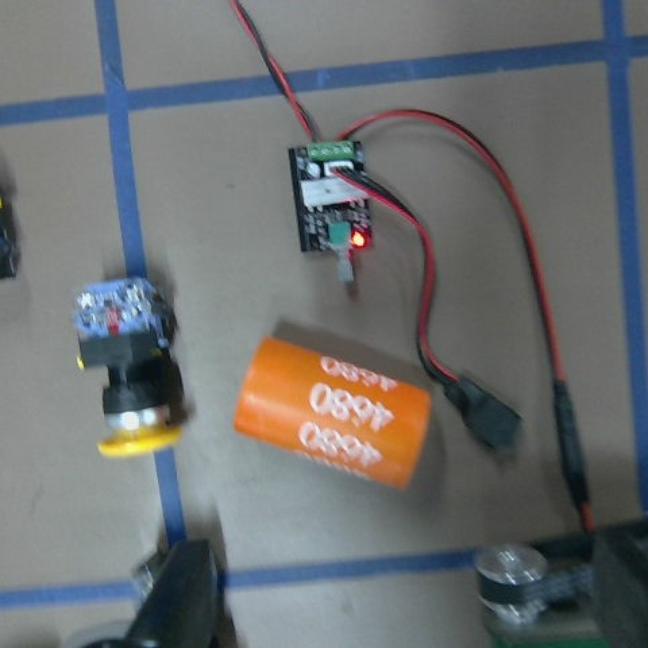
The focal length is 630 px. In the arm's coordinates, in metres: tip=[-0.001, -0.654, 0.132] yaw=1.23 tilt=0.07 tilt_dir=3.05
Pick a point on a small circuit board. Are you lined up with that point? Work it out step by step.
Small circuit board: at (327, 201)
Going straight down, the gripper lands at: (383, 449)
Gap right in the image: about -0.023 m
Gap up in the image: about 0.111 m
Image right, in the arm's axes = (cos(yaw), sin(yaw)) = (cos(1.23), sin(1.23)) = (0.334, 0.942)
Image up, in the arm's axes = (-sin(yaw), cos(yaw)) = (-0.942, 0.334)
Move = gap right * image right + gap up * image up = -0.023 * (0.334, 0.942) + 0.111 * (-0.942, 0.334) = (-0.112, 0.015) m
New position = tip + move = (-0.001, -0.654) + (-0.112, 0.015) = (-0.113, -0.639) m
Distance to move = sqrt((-0.112)^2 + 0.015^2) = 0.113 m
Lined up (within 0.02 m)? 0.113 >= 0.02, so no
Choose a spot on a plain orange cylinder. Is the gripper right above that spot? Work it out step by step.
Plain orange cylinder: at (354, 419)
Going straight down, the gripper lands at: (383, 449)
Gap right in the image: about -0.012 m
Gap up in the image: about 0.014 m
Image right, in the arm's axes = (cos(yaw), sin(yaw)) = (cos(1.23), sin(1.23)) = (0.334, 0.942)
Image up, in the arm's axes = (-sin(yaw), cos(yaw)) = (-0.942, 0.334)
Move = gap right * image right + gap up * image up = -0.012 * (0.334, 0.942) + 0.014 * (-0.942, 0.334) = (-0.017, -0.007) m
New position = tip + move = (-0.001, -0.654) + (-0.017, -0.007) = (-0.018, -0.661) m
Distance to move = sqrt((-0.017)^2 + (-0.007)^2) = 0.018 m
Lined up (within 0.02 m)? 0.018 < 0.02, so yes
